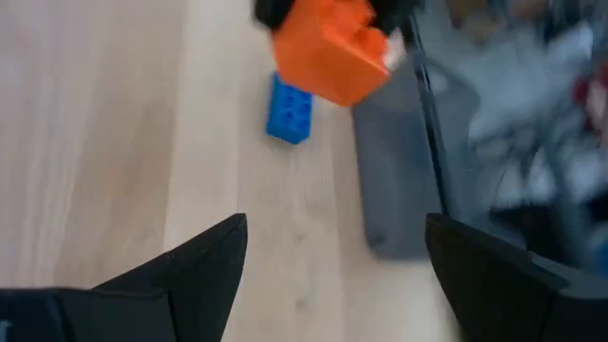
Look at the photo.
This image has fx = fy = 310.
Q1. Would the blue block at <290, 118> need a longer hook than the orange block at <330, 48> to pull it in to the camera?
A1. Yes.

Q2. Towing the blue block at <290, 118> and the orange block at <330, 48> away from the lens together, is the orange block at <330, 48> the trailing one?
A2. Yes.

